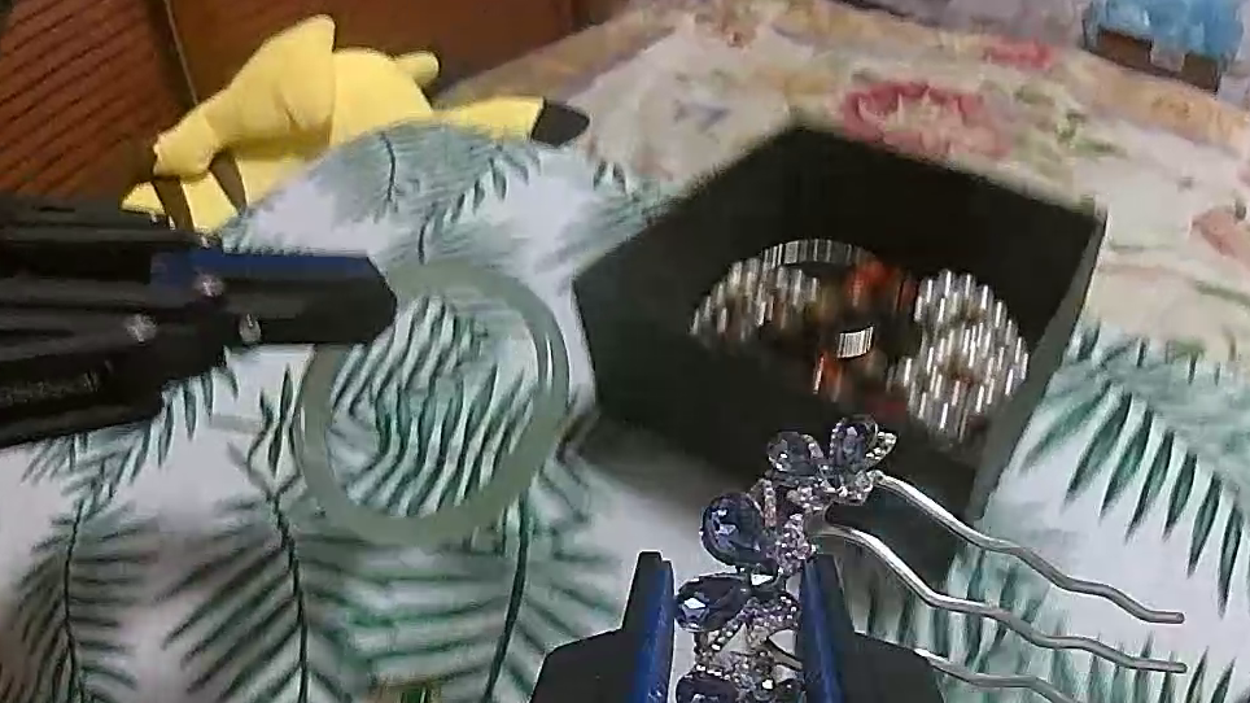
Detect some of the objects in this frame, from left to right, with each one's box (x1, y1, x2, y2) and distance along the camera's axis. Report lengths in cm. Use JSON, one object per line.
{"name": "yellow plush toy", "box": [123, 16, 543, 231], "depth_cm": 61.5}
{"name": "black box", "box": [576, 127, 1105, 582], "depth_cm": 21.9}

